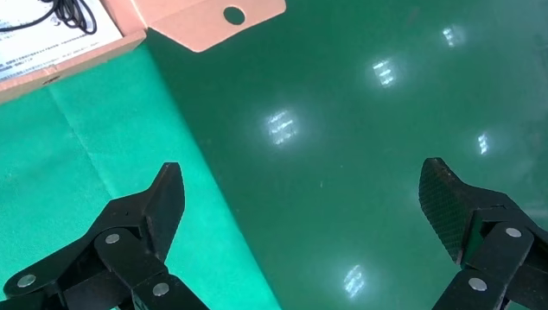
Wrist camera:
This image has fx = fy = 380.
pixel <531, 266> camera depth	9.5 cm
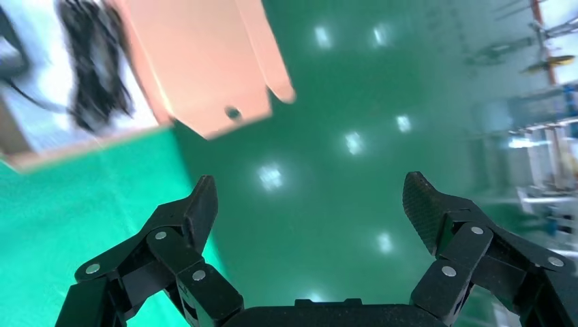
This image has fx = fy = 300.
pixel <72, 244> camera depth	35.5 cm
